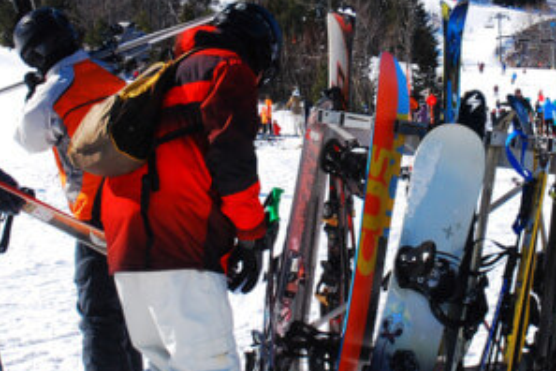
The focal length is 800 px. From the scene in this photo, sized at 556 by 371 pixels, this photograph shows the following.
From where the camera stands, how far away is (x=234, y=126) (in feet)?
8.54

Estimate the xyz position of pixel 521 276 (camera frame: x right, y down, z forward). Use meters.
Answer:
(0.89, 0.33, 2.91)

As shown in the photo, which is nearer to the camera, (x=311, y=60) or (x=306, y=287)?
(x=306, y=287)

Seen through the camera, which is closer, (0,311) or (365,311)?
(365,311)

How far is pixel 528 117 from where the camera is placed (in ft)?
10.6

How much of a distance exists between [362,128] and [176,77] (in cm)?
101

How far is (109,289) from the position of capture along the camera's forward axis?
3626mm

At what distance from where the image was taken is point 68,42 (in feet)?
11.6

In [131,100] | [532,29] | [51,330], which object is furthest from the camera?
[532,29]

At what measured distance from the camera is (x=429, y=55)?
4690cm

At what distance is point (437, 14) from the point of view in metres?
71.0

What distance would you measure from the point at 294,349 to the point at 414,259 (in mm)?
786

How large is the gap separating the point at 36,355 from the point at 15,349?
0.19m

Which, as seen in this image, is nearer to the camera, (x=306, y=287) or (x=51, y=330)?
(x=306, y=287)

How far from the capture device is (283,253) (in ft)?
11.2

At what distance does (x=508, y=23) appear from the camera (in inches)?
2979

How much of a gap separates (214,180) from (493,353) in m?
1.34

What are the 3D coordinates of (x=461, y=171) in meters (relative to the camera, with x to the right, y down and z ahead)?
(0.67, -0.05, 2.87)

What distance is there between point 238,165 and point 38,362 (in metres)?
2.65

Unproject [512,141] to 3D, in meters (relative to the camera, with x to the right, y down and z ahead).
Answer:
(0.89, -0.17, 2.98)

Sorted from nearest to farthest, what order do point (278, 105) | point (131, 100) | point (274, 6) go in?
point (131, 100), point (278, 105), point (274, 6)

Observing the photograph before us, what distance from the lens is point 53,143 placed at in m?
3.46

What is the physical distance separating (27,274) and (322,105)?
4.49 meters
